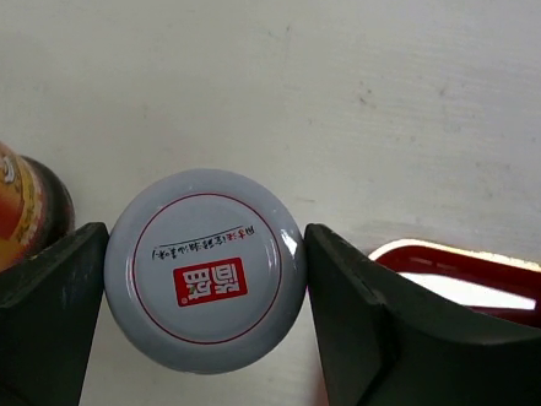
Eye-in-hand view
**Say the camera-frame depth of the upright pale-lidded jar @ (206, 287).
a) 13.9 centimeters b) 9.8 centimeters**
a

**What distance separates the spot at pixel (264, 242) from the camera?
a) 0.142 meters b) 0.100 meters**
a

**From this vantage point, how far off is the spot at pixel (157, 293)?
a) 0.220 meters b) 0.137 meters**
b

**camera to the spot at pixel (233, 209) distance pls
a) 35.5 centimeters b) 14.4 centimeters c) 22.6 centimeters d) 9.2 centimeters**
b

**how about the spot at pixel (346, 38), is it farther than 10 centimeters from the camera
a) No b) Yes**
b

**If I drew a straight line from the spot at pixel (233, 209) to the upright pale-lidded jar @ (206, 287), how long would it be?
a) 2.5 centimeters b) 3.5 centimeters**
a

